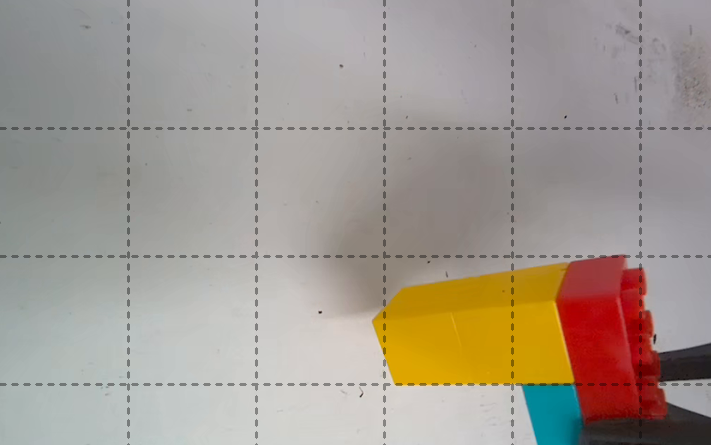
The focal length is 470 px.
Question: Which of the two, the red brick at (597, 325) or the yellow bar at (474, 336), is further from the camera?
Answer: The yellow bar.

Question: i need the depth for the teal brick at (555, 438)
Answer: 184 mm.

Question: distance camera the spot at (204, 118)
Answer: 230 mm.

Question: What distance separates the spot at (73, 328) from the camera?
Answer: 185 mm.

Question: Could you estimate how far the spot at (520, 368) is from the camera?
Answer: 179 mm.

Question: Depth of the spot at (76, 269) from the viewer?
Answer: 190 mm.

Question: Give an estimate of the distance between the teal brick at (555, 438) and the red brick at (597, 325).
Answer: 56 mm.

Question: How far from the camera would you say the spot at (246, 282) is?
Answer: 225 mm.

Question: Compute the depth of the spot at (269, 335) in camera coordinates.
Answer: 225 mm.

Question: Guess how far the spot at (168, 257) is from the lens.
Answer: 208 mm.

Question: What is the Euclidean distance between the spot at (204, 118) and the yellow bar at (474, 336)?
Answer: 153 mm.

